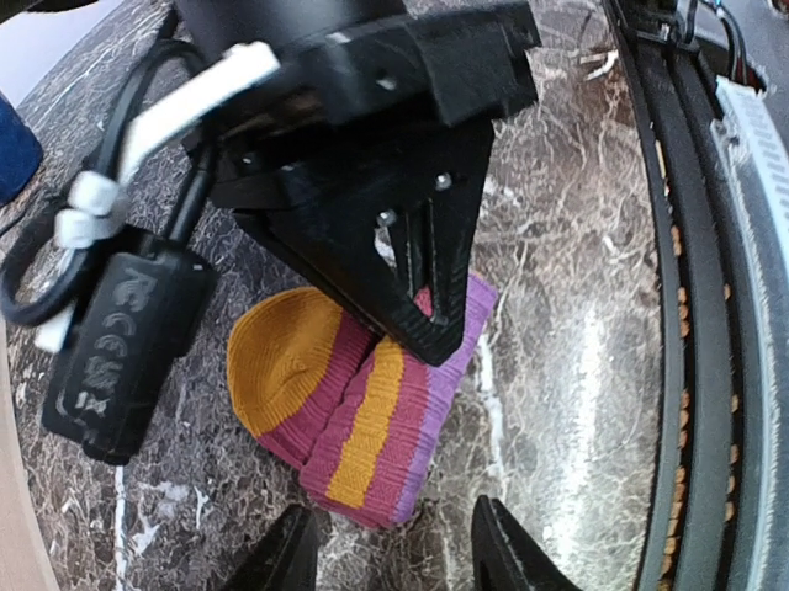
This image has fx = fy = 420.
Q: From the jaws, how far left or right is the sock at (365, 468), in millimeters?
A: 8 mm to the left
